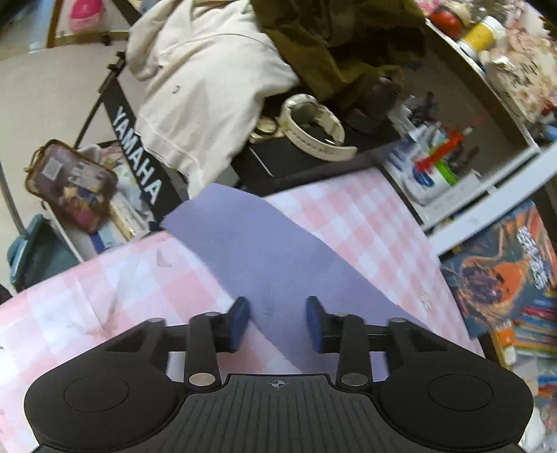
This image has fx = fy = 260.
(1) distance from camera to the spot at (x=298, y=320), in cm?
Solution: 16.6
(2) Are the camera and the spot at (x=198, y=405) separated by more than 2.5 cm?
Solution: yes
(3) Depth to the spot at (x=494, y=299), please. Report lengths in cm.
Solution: 34.2
